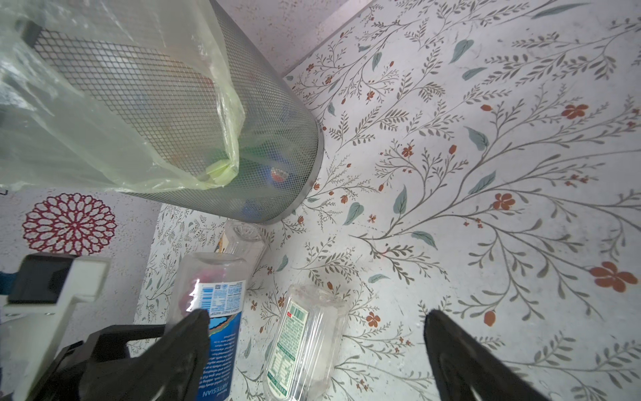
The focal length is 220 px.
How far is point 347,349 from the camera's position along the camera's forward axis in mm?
244

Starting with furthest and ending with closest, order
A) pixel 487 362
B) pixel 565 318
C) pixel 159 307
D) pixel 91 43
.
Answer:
1. pixel 159 307
2. pixel 565 318
3. pixel 91 43
4. pixel 487 362

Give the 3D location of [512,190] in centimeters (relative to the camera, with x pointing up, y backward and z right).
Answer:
(0.4, -20.0, 17.5)

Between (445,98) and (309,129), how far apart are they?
179 mm

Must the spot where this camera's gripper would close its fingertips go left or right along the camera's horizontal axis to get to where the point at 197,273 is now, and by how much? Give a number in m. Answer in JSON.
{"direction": "left", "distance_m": 0.114}

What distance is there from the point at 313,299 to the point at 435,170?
0.18 metres

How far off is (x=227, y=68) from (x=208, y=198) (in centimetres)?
13.7

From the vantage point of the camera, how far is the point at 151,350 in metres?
0.07

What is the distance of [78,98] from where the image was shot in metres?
0.14

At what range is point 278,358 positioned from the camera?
8.69 inches

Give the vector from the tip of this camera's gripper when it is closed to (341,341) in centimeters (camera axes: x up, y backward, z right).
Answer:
(-10.2, -15.5, 2.7)

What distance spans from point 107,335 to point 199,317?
0.656ft

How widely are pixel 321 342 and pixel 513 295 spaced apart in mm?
168

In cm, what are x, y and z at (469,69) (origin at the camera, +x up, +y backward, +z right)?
(13.6, -25.8, 17.5)

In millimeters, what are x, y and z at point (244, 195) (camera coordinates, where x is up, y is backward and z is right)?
(-1, -287, -95)

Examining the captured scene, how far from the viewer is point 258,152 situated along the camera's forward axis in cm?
26.9

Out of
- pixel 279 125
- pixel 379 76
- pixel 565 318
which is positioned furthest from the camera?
pixel 379 76

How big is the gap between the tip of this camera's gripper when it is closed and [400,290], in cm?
16.5

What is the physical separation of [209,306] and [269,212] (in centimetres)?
14.9

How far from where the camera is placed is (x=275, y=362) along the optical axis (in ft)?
0.73

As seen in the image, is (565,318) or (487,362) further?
(565,318)

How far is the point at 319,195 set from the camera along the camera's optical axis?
0.33 metres

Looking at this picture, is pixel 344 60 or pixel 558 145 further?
pixel 344 60

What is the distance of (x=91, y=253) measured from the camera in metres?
0.61

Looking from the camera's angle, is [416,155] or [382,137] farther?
[382,137]

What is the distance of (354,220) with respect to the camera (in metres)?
0.29

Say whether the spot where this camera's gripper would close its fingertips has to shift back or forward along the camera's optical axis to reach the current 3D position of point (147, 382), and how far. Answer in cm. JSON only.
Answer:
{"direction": "back", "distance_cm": 3.2}
